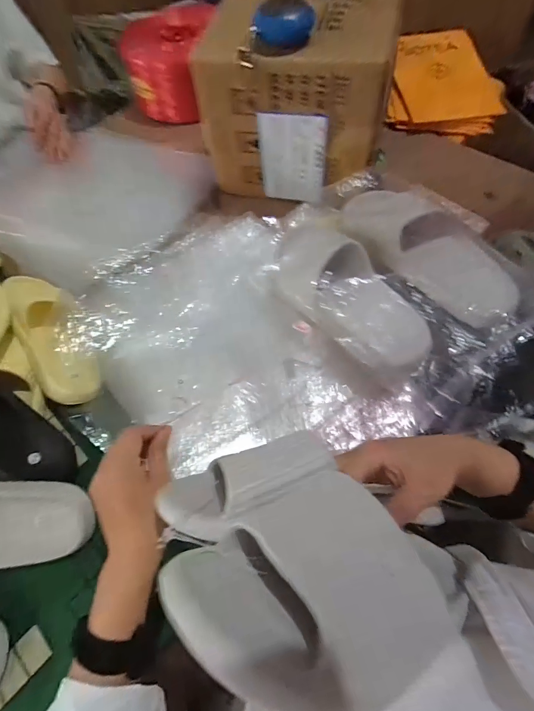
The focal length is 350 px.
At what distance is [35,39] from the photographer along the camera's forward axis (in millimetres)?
808

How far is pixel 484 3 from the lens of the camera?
1.124 m

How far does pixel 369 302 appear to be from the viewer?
0.449 m

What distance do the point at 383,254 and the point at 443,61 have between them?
63.0 centimetres

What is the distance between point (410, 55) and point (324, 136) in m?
0.469

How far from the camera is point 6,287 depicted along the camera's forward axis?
1.708 feet

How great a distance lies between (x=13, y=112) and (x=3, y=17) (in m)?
0.172

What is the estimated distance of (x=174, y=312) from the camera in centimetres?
52.8

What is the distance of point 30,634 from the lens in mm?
400

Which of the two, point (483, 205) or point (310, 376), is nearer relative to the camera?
point (310, 376)

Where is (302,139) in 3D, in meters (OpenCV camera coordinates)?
(0.056, -0.343, 0.558)

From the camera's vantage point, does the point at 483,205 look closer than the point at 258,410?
No

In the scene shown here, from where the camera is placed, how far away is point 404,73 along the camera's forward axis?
2.636ft

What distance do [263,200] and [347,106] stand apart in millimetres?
218

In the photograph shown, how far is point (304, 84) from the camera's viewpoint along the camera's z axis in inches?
19.46

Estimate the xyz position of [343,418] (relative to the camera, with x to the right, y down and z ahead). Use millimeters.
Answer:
(97, 80, 447)

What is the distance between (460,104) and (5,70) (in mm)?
1019

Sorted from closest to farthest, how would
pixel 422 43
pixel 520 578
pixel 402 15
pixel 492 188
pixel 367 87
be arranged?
1. pixel 520 578
2. pixel 367 87
3. pixel 492 188
4. pixel 422 43
5. pixel 402 15

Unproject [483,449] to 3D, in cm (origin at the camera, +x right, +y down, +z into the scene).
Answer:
(18.7, 8.1, 30.4)

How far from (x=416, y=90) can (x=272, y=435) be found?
2.825 ft

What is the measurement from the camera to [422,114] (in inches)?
32.19

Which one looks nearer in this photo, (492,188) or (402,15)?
(492,188)

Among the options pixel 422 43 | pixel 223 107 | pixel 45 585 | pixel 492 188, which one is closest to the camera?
pixel 45 585
